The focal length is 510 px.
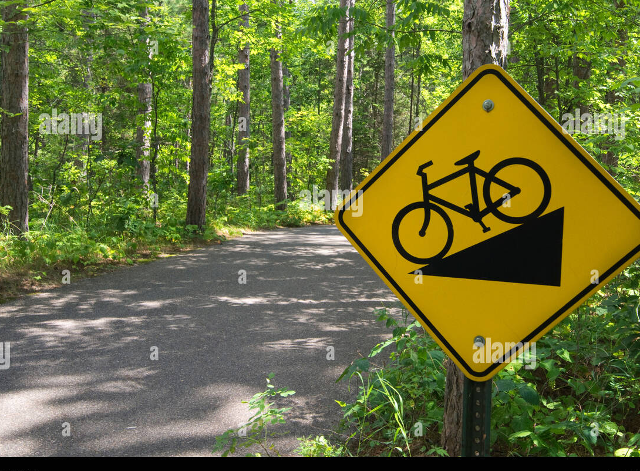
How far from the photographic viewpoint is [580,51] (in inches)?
336

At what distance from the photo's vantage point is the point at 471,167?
6.50ft

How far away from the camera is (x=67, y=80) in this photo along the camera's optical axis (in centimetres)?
2521

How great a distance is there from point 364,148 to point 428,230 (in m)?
33.1

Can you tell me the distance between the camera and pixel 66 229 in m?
10.8

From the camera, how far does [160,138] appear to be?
14.2 m

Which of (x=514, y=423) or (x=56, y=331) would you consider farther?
(x=56, y=331)

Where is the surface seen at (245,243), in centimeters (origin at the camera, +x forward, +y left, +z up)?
(1378, 201, -21)

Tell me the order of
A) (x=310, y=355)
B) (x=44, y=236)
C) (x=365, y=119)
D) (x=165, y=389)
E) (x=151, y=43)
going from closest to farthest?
(x=165, y=389) < (x=310, y=355) < (x=44, y=236) < (x=151, y=43) < (x=365, y=119)

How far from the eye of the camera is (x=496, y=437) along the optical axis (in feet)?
11.1

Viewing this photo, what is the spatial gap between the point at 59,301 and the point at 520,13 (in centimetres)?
967

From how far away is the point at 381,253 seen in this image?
82.7 inches

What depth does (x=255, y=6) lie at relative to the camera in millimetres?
16433

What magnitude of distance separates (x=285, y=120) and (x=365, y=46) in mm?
21954

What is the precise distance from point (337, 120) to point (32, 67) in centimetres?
1166

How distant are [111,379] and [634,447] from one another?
428cm

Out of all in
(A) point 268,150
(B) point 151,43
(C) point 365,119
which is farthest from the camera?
(C) point 365,119

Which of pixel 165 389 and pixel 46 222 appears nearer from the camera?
pixel 165 389

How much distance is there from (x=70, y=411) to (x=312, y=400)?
199 cm

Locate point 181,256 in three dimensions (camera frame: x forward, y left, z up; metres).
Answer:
(11.15, 3.01, -0.46)

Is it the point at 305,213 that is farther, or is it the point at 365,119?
the point at 365,119

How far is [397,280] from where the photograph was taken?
208 centimetres

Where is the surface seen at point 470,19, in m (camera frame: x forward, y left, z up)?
(2.77, -0.83, 1.19)
